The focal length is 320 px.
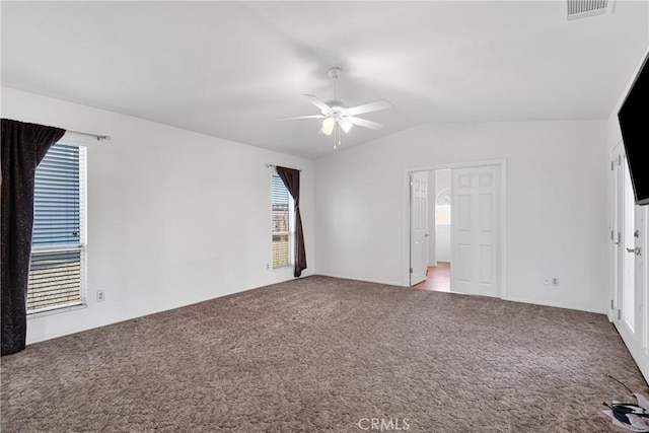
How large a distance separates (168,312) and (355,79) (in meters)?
3.78

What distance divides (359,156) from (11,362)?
5493mm

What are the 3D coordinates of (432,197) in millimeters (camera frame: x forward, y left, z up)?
(8125, -2709, 483)

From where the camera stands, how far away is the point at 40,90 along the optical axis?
3248 millimetres

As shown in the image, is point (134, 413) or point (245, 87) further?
point (245, 87)

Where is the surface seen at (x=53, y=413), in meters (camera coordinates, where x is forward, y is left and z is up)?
(2.15, 1.80, -1.31)

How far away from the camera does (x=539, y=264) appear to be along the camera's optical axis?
15.2 ft

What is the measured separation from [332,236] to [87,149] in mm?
4359

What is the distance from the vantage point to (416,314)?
165 inches

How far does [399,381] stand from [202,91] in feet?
11.4

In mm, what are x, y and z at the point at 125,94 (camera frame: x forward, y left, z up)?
(3496, 2150, 1313)

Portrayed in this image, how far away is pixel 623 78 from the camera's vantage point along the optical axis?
302 cm

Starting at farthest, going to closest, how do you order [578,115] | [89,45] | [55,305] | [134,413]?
1. [578,115]
2. [55,305]
3. [89,45]
4. [134,413]

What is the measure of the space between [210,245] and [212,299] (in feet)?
2.72

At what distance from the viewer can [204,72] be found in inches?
126

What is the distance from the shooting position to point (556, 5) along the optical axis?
2.14 meters

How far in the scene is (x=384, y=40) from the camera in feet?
9.04

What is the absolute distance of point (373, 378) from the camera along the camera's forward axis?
2.57 metres

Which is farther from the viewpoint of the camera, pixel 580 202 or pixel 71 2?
pixel 580 202

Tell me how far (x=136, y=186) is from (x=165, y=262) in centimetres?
109

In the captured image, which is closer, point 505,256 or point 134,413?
point 134,413

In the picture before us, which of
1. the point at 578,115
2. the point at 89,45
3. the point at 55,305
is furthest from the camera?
the point at 578,115

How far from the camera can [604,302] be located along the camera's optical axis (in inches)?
165
